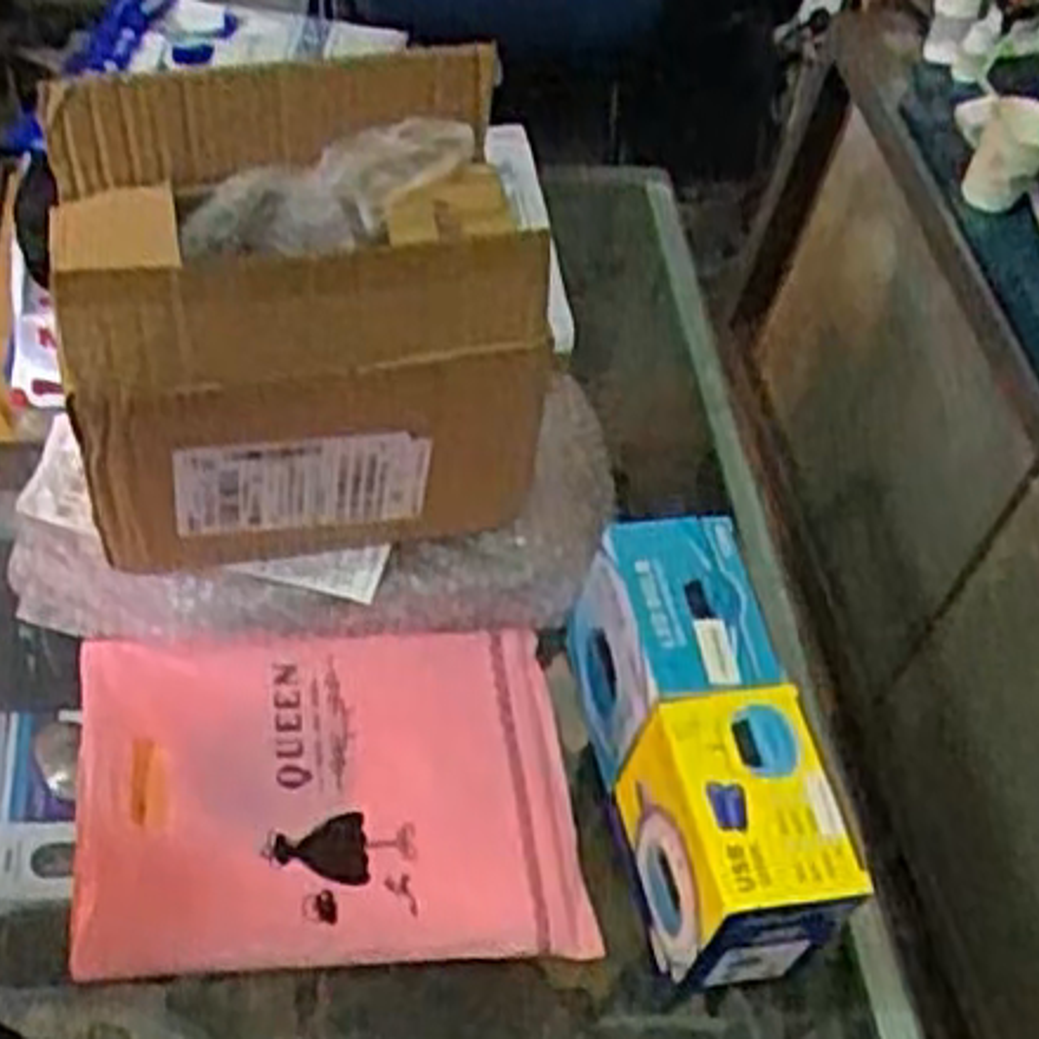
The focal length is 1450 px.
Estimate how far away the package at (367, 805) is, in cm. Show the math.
Edges: (74, 825), (573, 812)
Physical size ≈ 26.1 cm
Size in the image = √((573 - 74)² + (825 - 812)²) = 499 px
Depth = focal length × physical size / size in the image = 1450 × 26.1 / 499 = 75.8 cm
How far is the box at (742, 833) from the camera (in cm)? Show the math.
Edges: (703, 693), (777, 977)
Physical size ≈ 14.0 cm
Size in the image = √((777 - 703)² + (977 - 693)²) = 293 px
Depth = focal length × physical size / size in the image = 1450 × 14.0 / 293 = 69.3 cm
